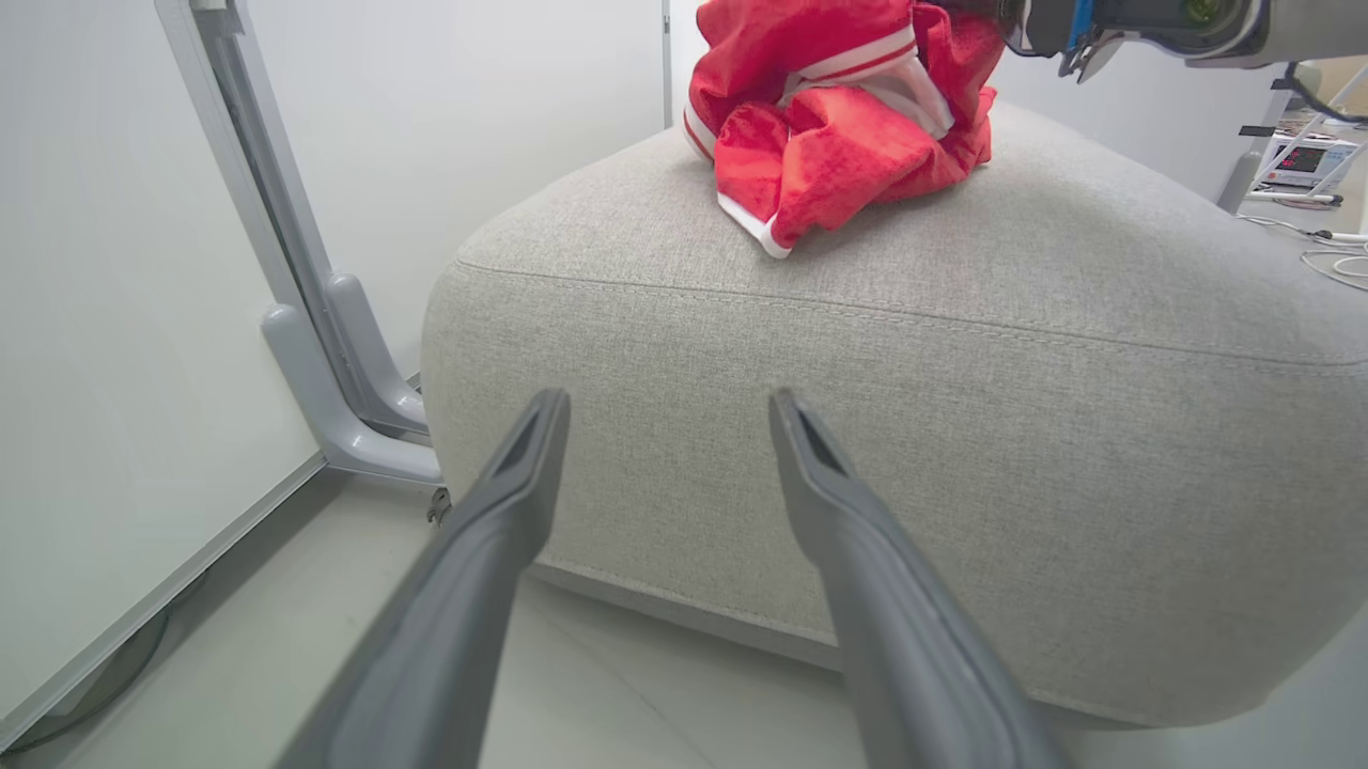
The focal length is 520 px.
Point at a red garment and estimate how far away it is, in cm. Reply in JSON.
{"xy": [838, 105], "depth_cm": 24.8}
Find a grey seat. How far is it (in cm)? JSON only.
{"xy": [1071, 350], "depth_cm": 22.0}
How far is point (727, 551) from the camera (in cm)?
30.8
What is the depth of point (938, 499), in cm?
24.5
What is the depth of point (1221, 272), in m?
0.23
